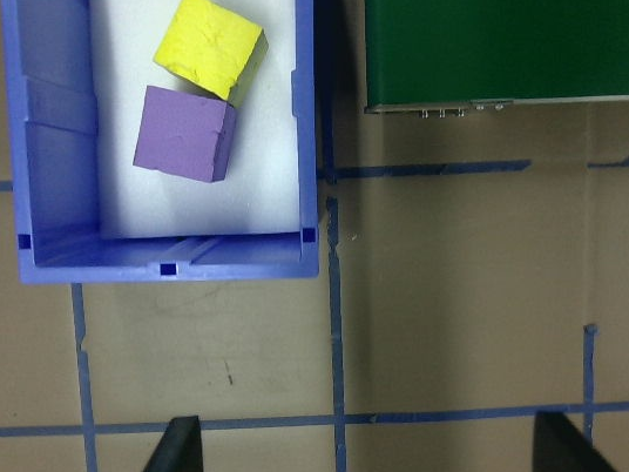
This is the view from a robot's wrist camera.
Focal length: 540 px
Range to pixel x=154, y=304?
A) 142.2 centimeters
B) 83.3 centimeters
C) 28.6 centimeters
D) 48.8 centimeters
D)
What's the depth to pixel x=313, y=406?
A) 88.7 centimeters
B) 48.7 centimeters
B)
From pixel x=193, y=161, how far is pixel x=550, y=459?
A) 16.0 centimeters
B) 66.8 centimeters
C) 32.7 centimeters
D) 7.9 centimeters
C)
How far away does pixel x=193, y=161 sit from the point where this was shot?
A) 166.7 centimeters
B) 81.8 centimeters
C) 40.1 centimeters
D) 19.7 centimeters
C)
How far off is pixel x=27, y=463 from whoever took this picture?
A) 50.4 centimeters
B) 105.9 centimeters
A)
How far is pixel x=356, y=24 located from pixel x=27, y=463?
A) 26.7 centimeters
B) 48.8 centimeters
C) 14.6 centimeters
B)
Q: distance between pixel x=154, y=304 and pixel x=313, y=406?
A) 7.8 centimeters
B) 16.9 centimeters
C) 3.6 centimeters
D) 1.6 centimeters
B)
